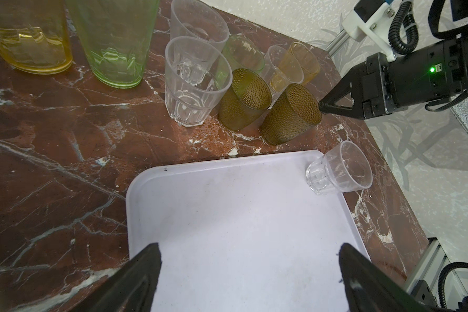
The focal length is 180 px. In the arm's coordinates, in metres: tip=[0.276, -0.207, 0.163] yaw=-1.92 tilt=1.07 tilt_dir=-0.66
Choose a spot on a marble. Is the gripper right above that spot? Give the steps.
Marble: at (85, 132)
Spot straight below the gripper: (186, 260)
Error right in the image ≈ -0.138 m
Error up in the image ≈ 0.123 m
Image right, in the arm's axes = (cos(yaw), sin(yaw)) = (cos(-1.92), sin(-1.92)) = (-0.342, -0.940)
Image up, in the arm's axes = (-sin(yaw), cos(yaw)) = (0.940, -0.342)
Move = error right · image right + error up · image up = -0.138 · (-0.342, -0.940) + 0.123 · (0.940, -0.342) = (0.163, 0.088) m
Goal = tip + move = (0.276, -0.207) + (0.163, 0.088) = (0.439, -0.119) m
Length of the move = √(0.163² + 0.088²) = 0.185 m
Lined up (within 0.02 m)? 0.185 ≥ 0.02, so no
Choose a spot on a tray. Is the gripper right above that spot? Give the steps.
Tray: at (251, 236)
Spot straight below the gripper: (186, 260)
Error right in the image ≈ 0.087 m
Error up in the image ≈ 0.027 m
Image right, in the arm's axes = (cos(yaw), sin(yaw)) = (cos(-1.92), sin(-1.92)) = (-0.342, -0.940)
Image up, in the arm's axes = (-sin(yaw), cos(yaw)) = (0.940, -0.342)
Move = error right · image right + error up · image up = 0.087 · (-0.342, -0.940) + 0.027 · (0.940, -0.342) = (-0.004, -0.091) m
Goal = tip + move = (0.276, -0.207) + (-0.004, -0.091) = (0.272, -0.298) m
Length of the move = √((-0.004)² + (-0.091)²) = 0.091 m
Lined up (within 0.02 m)? 0.091 ≥ 0.02, so no
